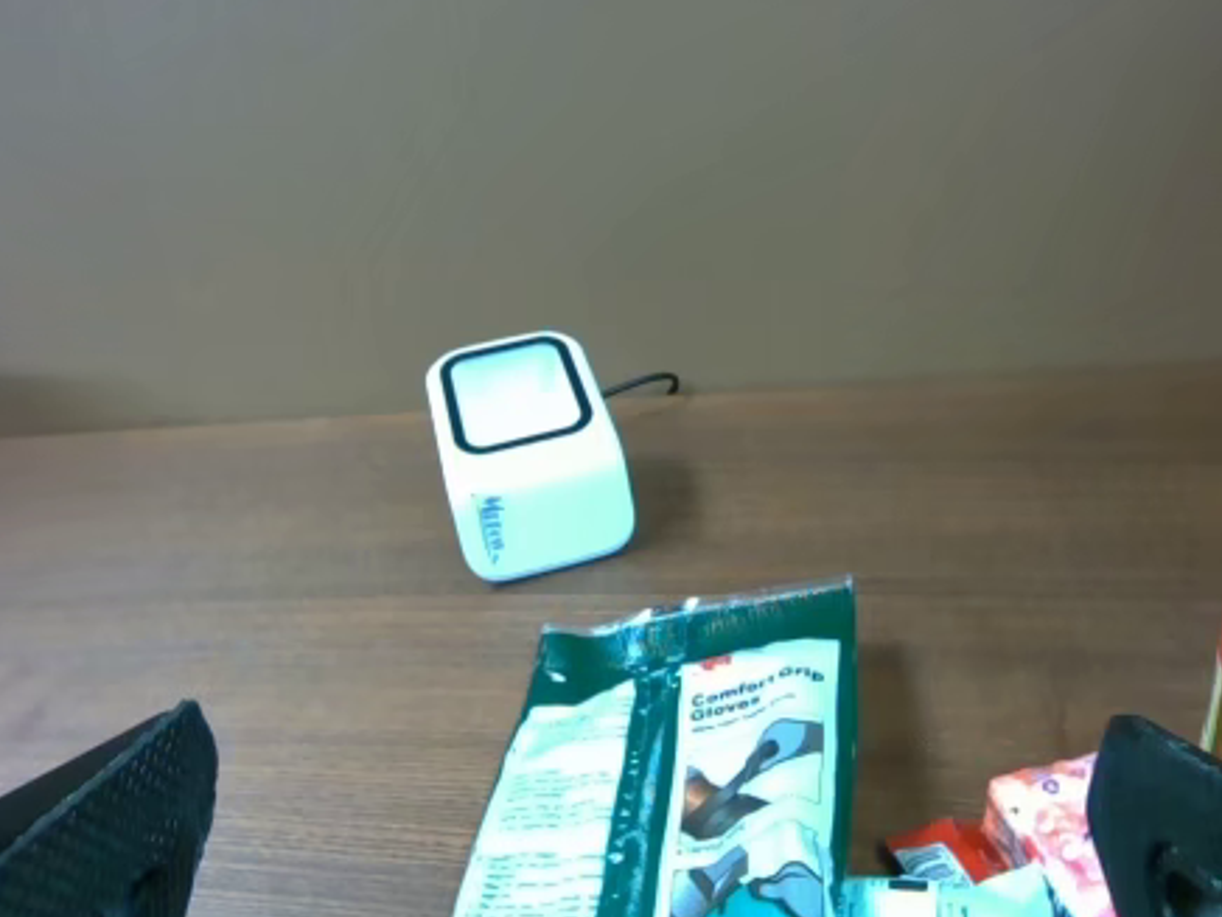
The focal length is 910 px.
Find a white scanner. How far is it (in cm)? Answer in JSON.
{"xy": [522, 424], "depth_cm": 46.9}
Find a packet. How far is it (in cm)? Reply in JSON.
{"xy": [665, 823], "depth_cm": 28.5}
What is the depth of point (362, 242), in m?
0.638
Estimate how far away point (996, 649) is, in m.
0.371
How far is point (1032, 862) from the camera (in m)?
0.256
